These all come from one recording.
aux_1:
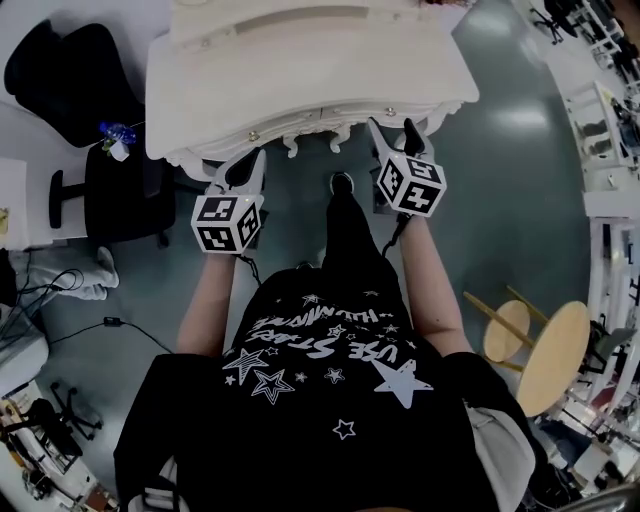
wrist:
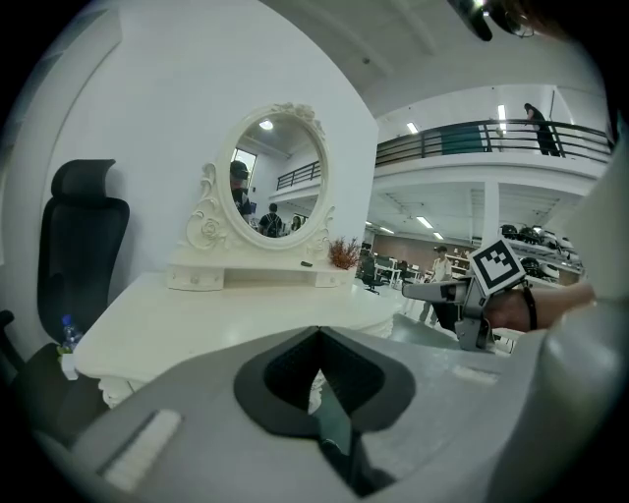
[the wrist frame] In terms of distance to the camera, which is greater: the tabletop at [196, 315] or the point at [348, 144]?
point at [348, 144]

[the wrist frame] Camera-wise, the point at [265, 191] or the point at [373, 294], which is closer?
point at [265, 191]

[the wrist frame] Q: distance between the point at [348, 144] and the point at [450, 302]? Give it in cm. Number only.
99.2

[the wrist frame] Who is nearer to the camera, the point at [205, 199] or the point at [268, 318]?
point at [268, 318]

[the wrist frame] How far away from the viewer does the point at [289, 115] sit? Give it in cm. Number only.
54.1

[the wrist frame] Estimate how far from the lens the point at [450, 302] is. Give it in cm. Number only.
17.0

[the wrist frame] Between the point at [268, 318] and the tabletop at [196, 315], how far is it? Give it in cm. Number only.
17.4

